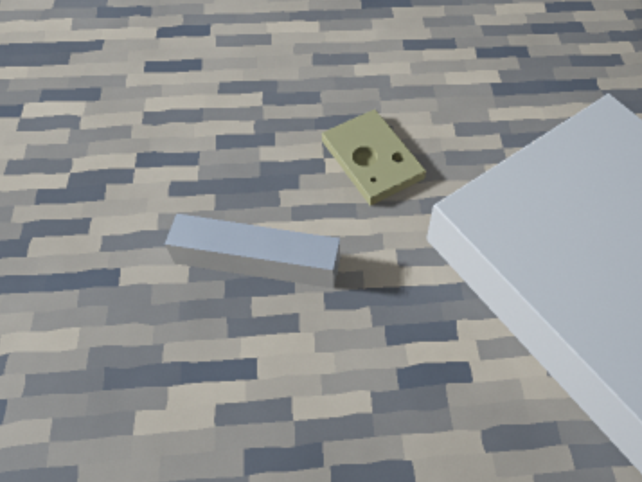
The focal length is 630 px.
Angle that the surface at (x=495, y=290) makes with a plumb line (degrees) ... 0
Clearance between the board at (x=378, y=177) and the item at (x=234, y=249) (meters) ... 0.041
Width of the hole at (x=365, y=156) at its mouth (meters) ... 0.017
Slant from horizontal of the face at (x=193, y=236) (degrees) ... 0
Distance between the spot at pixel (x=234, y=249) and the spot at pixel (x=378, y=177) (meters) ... 0.101
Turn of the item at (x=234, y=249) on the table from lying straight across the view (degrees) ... 11
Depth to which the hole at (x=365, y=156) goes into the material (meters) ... 0.006
